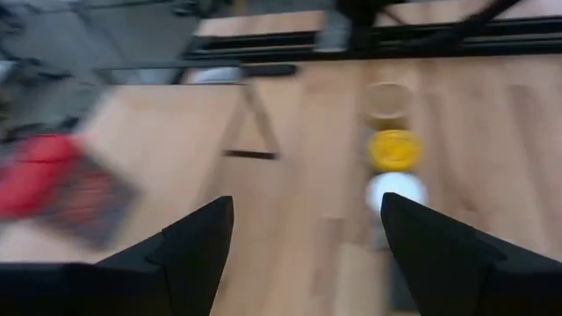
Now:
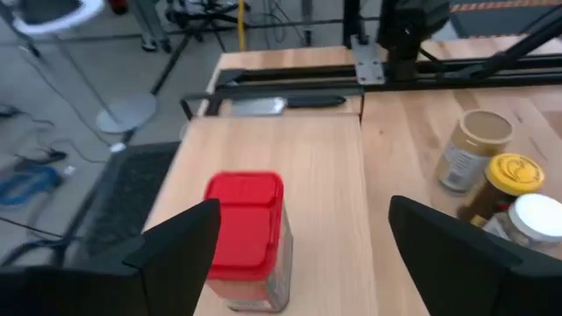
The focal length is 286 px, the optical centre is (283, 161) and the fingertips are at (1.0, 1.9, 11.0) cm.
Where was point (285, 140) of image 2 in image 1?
[183, 113]
